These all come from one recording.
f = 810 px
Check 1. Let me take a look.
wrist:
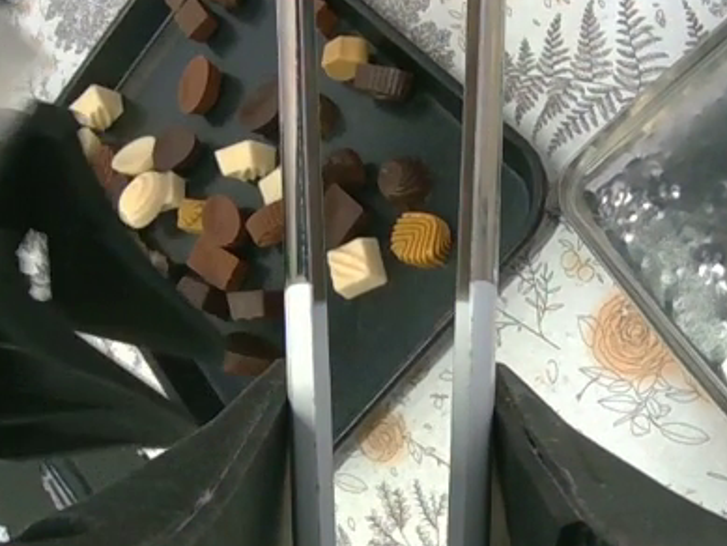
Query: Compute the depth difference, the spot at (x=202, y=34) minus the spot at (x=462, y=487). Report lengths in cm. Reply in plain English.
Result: 42.4 centimetres farther.
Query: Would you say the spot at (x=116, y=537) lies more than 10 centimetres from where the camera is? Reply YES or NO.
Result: NO.
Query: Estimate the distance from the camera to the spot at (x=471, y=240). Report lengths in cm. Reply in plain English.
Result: Roughly 12.3 centimetres from the viewpoint.
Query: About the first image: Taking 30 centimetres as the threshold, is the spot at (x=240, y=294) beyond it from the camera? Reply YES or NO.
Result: YES.
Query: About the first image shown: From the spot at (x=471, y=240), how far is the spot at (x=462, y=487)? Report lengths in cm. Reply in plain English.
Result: Close to 3.7 centimetres.
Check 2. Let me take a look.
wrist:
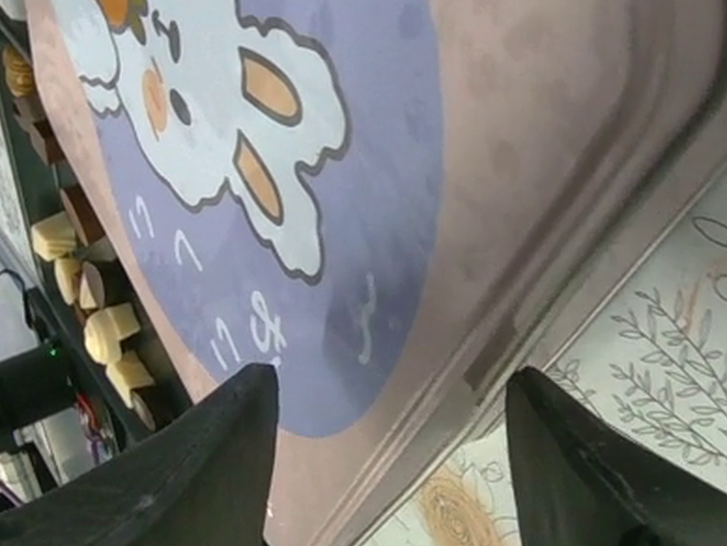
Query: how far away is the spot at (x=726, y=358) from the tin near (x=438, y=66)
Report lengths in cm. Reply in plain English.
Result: Somewhere around 9.1 centimetres.
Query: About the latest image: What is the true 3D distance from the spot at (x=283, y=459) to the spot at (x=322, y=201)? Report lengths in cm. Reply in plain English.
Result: Close to 7.4 centimetres.
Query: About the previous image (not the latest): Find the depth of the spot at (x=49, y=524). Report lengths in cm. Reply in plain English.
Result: Roughly 7.6 centimetres.
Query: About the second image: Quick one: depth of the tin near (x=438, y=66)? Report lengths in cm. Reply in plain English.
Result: Around 10.9 centimetres.
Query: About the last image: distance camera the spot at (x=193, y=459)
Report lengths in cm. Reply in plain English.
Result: It's roughly 9.5 centimetres from the lens.
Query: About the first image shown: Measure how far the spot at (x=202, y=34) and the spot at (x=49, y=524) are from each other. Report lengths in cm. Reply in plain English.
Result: That's roughly 50.3 centimetres.
